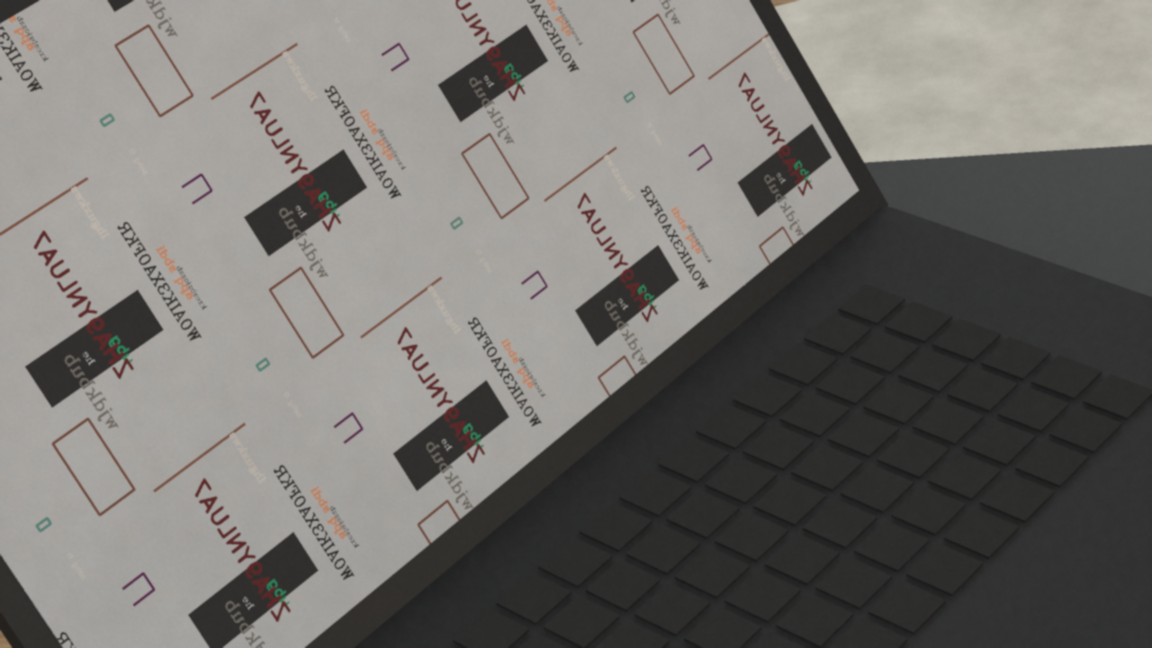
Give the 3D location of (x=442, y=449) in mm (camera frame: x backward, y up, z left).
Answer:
(-795, -38, 41)

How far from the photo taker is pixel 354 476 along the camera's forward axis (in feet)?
2.546

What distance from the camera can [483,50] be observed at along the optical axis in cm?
82.9

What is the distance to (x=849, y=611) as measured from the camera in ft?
2.459

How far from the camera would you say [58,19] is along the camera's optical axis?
74.6 cm

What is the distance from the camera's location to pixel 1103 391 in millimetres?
814

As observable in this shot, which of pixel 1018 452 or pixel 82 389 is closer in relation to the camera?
pixel 82 389

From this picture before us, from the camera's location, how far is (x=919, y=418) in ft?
2.682

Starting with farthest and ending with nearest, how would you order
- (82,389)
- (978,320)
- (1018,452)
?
(978,320)
(1018,452)
(82,389)

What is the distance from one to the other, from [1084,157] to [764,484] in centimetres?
22.1

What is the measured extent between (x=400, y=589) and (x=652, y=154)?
176 mm

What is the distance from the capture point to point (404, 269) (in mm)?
798

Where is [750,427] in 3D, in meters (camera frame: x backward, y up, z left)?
(-0.823, -0.033, -0.055)

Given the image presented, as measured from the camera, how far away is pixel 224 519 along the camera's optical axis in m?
0.749

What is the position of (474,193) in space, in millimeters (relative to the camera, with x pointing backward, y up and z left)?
(-818, 41, 32)

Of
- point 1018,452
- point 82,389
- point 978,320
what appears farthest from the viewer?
point 978,320

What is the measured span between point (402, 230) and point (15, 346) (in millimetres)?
133

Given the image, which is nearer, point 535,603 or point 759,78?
point 535,603

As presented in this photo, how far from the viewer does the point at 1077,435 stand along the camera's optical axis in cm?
79.9

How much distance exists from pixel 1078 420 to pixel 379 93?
0.239m

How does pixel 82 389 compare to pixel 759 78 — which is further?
pixel 759 78

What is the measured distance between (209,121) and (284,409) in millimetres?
88

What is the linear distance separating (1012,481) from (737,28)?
0.647 feet
